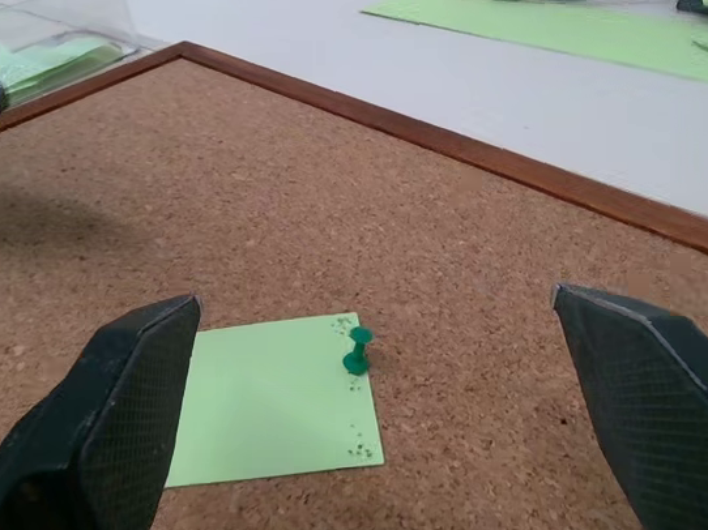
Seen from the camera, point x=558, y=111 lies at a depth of 288 mm.
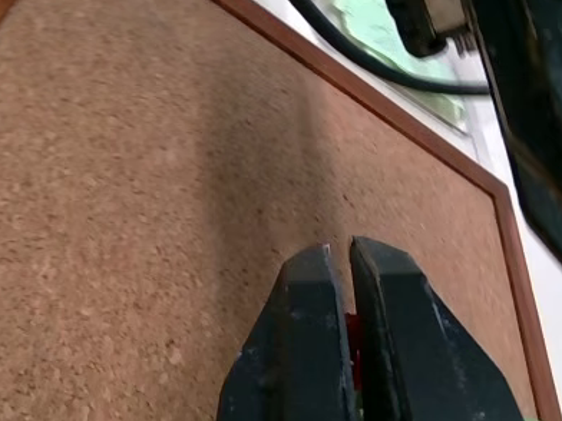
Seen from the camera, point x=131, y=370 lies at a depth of 140 mm.
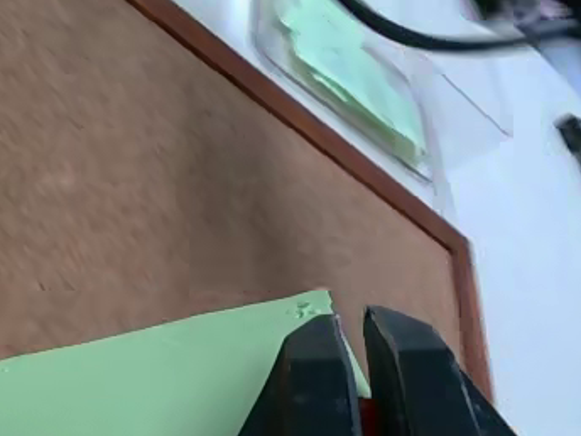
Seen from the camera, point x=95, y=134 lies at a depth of 203 mm.
